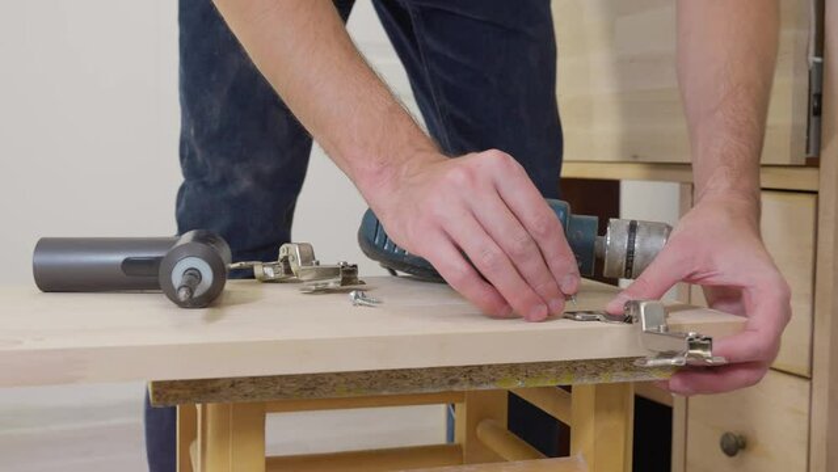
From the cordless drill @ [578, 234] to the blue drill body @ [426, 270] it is 0.13 m.
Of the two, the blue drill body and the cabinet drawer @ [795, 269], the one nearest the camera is the blue drill body.
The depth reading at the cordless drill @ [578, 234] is 1.20 m.
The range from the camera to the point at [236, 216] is 1.54 m.
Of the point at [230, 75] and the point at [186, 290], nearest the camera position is the point at [186, 290].
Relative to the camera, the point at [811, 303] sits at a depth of 1.50 m.
